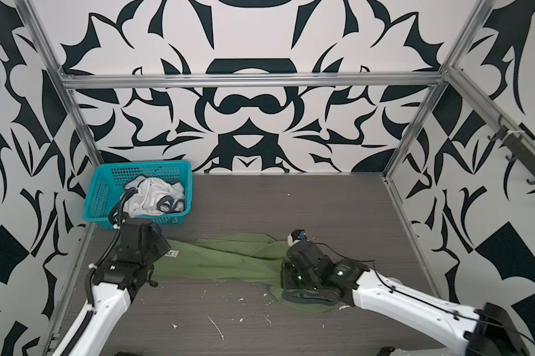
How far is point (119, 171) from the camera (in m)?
1.142
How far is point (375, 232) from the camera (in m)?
1.061
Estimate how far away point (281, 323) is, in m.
0.856
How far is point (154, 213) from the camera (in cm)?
96.7
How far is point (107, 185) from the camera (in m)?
1.149
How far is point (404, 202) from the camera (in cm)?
119.3
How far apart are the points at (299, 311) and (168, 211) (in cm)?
51.6
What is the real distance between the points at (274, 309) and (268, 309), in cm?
1.8
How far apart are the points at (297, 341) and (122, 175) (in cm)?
84.1
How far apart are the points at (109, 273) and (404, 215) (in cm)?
108.9
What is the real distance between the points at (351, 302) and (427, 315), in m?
0.128
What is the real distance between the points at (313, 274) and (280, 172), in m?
0.721
